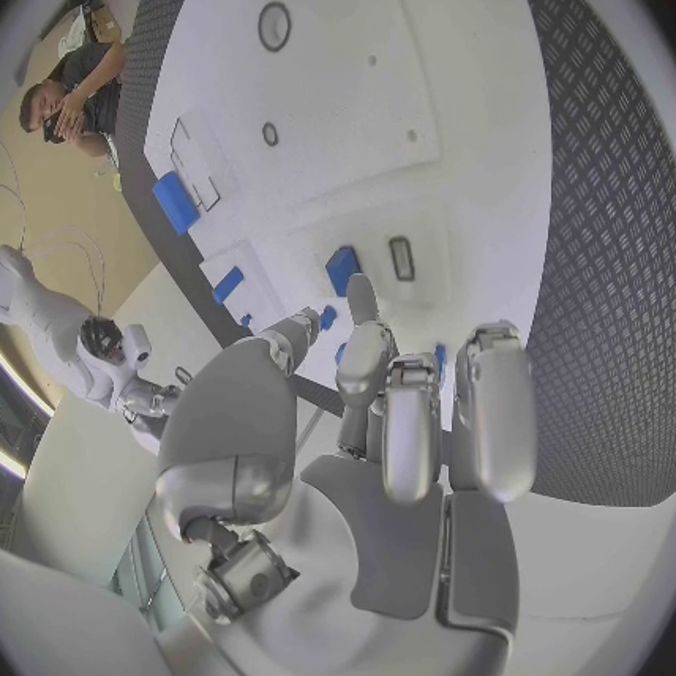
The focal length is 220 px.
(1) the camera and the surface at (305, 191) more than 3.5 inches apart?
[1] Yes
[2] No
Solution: [1]
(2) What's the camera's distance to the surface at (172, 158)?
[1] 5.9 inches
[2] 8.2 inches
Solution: [1]
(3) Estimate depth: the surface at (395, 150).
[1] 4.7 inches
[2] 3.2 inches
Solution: [2]
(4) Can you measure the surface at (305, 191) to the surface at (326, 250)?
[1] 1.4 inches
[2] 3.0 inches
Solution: [1]
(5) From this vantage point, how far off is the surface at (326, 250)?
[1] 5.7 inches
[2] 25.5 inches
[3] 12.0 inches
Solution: [1]
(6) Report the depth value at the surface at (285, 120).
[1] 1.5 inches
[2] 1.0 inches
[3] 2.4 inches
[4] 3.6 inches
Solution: [4]
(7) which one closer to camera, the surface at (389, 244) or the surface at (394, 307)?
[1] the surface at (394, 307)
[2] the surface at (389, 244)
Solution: [2]
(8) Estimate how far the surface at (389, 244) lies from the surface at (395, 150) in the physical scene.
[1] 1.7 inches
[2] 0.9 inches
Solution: [1]
